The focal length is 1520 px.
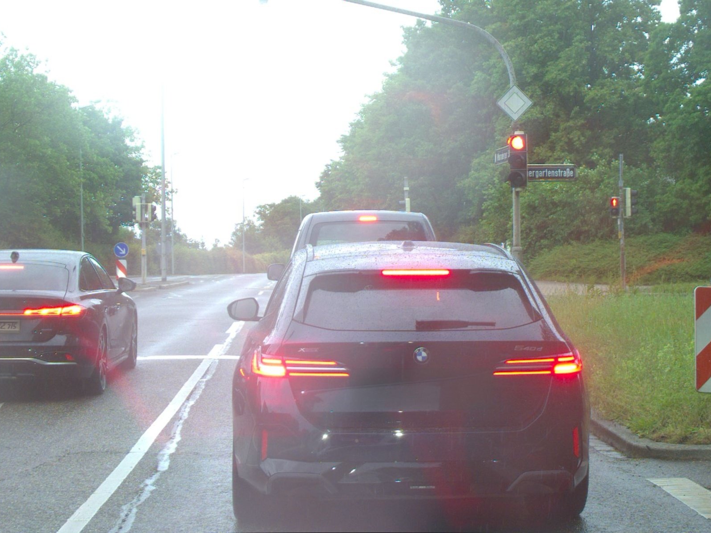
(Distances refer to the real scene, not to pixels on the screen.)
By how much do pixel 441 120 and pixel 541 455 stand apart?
62637mm

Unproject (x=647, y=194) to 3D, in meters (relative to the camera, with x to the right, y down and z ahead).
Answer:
(10.26, -2.51, 53.52)

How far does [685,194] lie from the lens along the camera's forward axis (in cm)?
5269

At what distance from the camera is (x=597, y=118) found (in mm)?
60985

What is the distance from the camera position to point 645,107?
203 ft

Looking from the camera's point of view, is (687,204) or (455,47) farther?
(455,47)

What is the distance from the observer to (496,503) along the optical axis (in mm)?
7269

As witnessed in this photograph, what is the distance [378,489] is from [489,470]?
1.79ft

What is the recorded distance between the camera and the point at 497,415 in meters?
7.28

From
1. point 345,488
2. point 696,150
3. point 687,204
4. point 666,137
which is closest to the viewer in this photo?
point 345,488

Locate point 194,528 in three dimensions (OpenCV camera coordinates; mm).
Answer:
(-809, 1308, 7646)

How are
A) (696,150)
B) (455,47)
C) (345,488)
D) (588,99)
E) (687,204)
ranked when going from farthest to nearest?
(455,47)
(588,99)
(696,150)
(687,204)
(345,488)

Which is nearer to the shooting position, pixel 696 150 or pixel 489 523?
pixel 489 523

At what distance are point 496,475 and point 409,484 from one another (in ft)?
1.36

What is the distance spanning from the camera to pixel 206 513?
7.32 m

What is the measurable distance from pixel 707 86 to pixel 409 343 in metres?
46.6

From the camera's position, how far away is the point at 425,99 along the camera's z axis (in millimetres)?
69305

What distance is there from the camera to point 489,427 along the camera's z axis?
7337 mm

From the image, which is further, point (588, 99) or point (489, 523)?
point (588, 99)

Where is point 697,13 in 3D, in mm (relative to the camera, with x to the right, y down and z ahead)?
(12604, -9270, 56230)

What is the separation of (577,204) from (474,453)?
48189 millimetres

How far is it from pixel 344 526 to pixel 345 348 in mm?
845

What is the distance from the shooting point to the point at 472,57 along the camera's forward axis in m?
68.7
